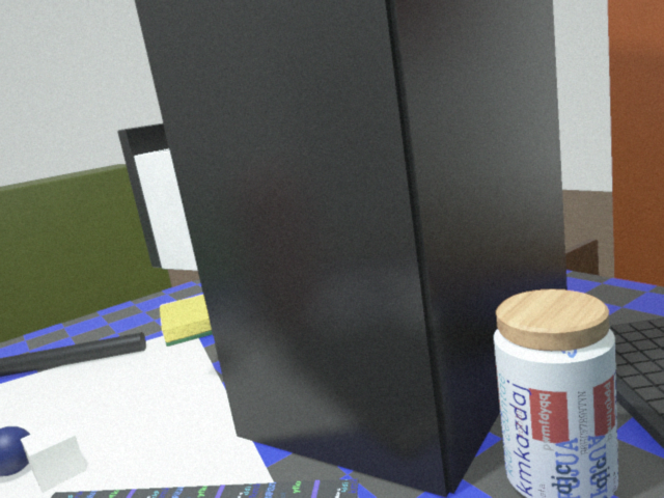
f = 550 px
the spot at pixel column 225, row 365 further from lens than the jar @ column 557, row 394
yep
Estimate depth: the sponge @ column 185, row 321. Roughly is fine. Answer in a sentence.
In this image, the depth of the sponge @ column 185, row 321 is roughly 73 cm.
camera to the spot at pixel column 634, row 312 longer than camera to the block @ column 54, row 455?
yep
